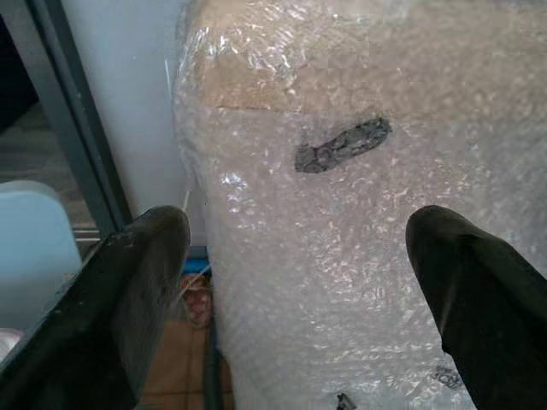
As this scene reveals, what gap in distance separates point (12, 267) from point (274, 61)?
0.411m

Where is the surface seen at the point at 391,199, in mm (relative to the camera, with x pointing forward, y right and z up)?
(210, 70, 3)

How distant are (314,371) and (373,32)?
0.841 feet

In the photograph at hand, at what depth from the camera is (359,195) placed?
0.688ft

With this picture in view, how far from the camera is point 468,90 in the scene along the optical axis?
18.3 cm

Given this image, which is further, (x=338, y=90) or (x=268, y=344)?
(x=268, y=344)

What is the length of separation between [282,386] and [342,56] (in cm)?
27.0

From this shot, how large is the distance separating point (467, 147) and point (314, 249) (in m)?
0.110

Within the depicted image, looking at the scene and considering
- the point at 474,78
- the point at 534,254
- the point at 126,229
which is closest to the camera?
the point at 126,229

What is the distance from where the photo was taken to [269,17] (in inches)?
7.23

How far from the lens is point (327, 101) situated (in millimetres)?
187

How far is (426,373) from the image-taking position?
0.918ft

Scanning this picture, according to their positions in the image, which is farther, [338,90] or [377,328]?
[377,328]

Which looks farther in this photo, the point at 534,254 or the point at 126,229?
the point at 534,254

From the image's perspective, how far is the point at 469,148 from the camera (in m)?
0.195

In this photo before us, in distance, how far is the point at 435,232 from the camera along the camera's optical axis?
8.5 centimetres

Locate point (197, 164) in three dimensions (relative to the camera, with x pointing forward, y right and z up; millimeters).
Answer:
(209, -48, 24)

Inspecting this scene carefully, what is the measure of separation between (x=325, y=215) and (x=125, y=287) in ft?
0.546

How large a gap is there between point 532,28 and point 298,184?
14.5 centimetres

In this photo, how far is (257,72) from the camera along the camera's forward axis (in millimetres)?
183

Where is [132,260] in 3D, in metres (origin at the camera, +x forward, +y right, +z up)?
(0.068, -0.028, -0.011)

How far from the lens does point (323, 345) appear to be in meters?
0.275

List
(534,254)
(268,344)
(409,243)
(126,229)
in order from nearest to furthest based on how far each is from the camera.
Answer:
(126,229), (409,243), (534,254), (268,344)
